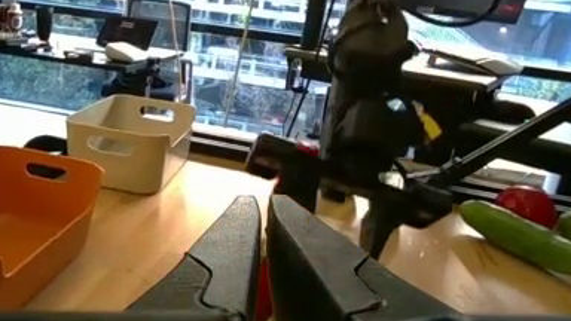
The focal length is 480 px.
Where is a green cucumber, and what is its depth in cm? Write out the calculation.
Pixel: (527, 240)
Opposite edges: (523, 259), (539, 226)
Size in the image = √((539 − 523)² + (259 − 226)²) = 37 px
Actual size ≈ 4.2 cm
Depth = focal length × actual size / size in the image = 480 × 4.2 / 37 = 54.5 cm
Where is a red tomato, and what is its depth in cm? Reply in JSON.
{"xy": [527, 201], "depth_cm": 60.2}
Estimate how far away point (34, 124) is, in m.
3.380
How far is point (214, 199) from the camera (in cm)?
62.3
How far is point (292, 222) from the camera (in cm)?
8.8
